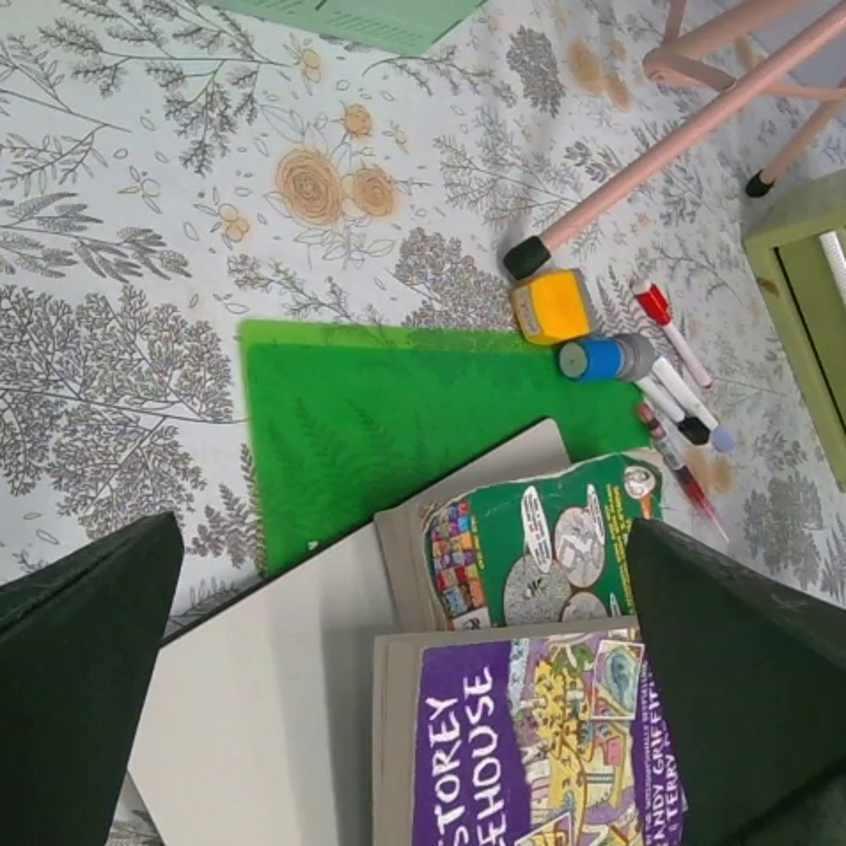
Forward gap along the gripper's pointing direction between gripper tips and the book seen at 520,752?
2.7cm

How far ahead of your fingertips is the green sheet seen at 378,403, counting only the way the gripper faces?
18.4cm

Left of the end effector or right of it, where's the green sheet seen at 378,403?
left

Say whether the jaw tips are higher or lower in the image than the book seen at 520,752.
higher

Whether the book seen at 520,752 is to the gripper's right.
yes

